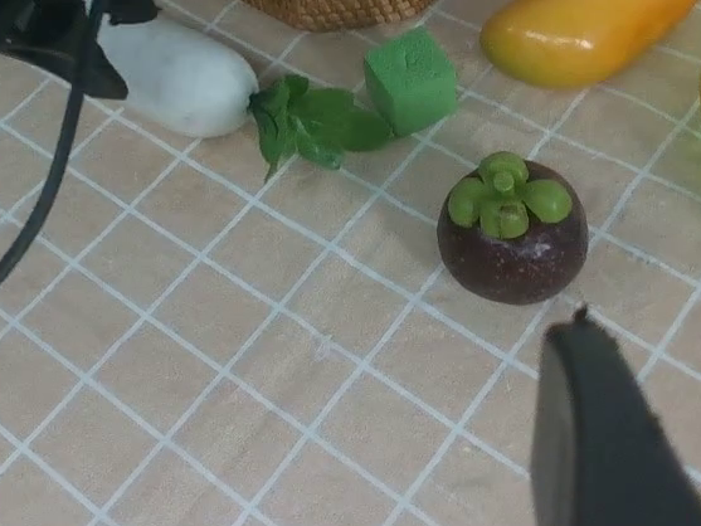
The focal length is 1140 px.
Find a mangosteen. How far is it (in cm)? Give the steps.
Position in the image: (510, 228)
Edges: (445, 203), (584, 259)
Span in the image = sqrt((584 - 445)^2 + (259 - 203)^2) = 150 px
Physical span ≈ 6.3 cm
Depth = focal length * physical span / span in the image = 1140 * 6.3 / 150 = 47.9 cm
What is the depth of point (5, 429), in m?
0.50
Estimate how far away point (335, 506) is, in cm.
46.3
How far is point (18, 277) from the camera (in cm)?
55.1
